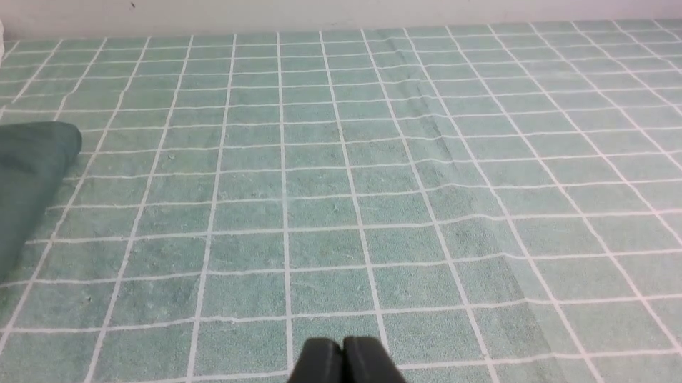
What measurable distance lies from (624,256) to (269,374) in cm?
22.7

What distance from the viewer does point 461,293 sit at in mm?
364

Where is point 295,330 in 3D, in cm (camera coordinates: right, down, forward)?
(-2.4, 7.4, 34.1)

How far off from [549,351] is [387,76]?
38.1cm

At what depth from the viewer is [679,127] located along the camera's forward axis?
544 millimetres

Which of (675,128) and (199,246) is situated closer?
(199,246)

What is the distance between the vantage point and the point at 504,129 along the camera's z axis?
0.543 metres

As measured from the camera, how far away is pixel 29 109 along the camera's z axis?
57.3cm

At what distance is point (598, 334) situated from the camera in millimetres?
339

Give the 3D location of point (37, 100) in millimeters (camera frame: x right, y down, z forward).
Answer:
(-278, -83, 592)

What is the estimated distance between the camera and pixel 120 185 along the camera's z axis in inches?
18.27

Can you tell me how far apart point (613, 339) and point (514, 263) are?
0.072 metres

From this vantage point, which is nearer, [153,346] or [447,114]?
[153,346]

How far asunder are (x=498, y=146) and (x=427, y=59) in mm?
195

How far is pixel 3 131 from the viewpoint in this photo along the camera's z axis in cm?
44.7

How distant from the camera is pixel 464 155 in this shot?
0.503m

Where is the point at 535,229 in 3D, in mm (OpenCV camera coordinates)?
(125, 25, 419)

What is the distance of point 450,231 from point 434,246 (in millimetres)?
21

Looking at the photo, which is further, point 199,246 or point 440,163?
point 440,163

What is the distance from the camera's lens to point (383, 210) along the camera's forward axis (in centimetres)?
43.7

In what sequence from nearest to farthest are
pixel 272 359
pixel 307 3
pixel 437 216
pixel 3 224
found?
pixel 272 359, pixel 3 224, pixel 437 216, pixel 307 3

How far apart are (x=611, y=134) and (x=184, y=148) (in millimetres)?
342

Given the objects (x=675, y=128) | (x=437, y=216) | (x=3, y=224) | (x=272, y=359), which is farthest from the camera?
(x=675, y=128)
